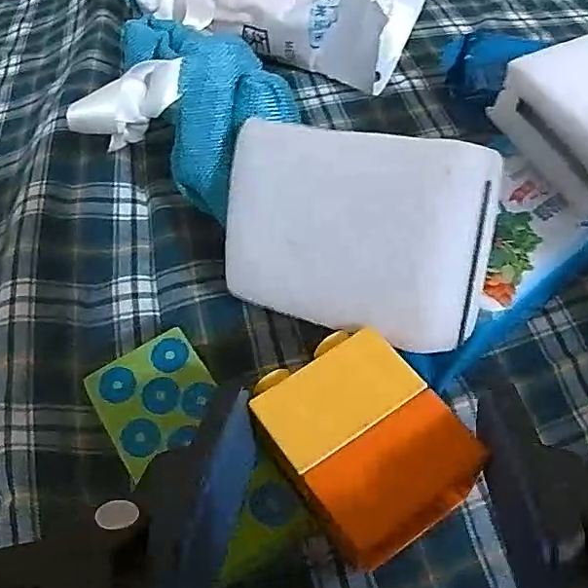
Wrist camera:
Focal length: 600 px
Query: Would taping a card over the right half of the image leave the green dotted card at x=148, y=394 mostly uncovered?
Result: Yes
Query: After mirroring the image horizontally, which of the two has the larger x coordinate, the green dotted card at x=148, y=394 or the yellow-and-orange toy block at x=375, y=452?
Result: The green dotted card
